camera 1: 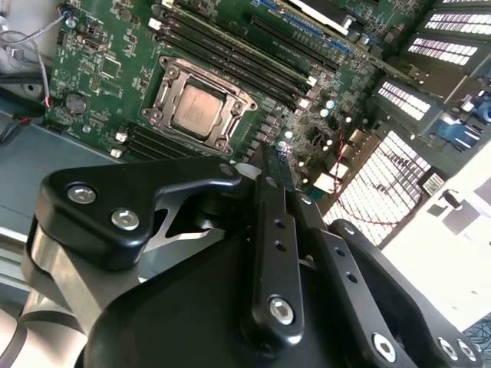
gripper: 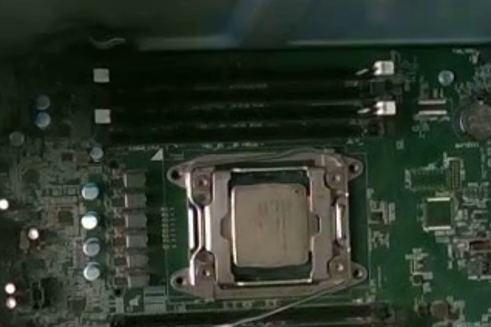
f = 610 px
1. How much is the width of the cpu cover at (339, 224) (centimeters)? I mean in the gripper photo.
8.3 cm
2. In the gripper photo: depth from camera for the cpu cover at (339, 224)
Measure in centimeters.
31.8 cm
